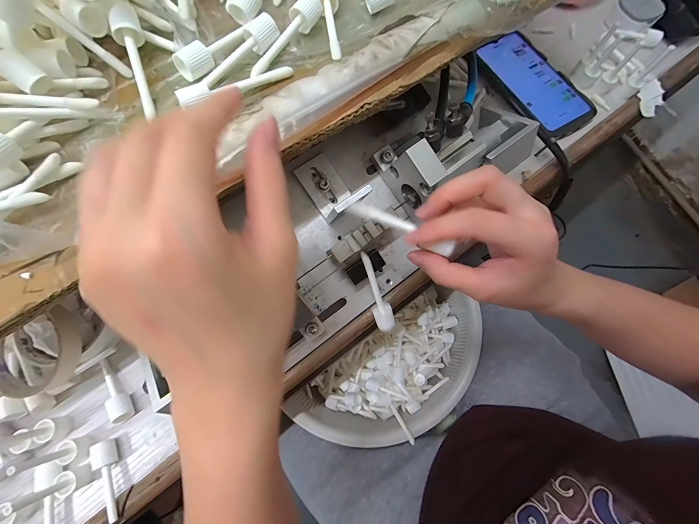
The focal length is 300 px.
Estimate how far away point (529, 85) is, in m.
0.384
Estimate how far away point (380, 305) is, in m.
0.280
